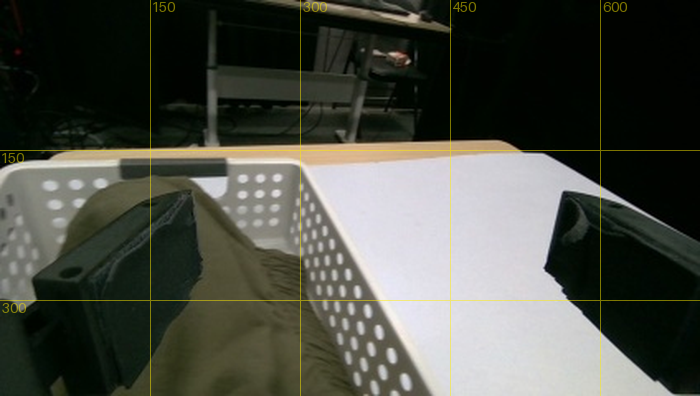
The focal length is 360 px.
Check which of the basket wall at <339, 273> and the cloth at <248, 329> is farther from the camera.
The basket wall is further.
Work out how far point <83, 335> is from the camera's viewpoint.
The camera is 57 millimetres from point <83, 335>.
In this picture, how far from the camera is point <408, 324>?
Approximately 288 millimetres.
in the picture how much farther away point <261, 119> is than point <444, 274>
Roughly 1868 millimetres farther from the camera.
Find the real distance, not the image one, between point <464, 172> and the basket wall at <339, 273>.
About 369 millimetres apart.
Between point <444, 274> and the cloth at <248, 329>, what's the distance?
Approximately 225 millimetres.
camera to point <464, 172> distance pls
Roughly 552 millimetres.
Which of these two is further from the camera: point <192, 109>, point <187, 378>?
Point <192, 109> is further.
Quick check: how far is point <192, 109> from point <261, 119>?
401 millimetres
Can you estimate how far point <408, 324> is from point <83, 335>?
Around 261 millimetres, point to point.
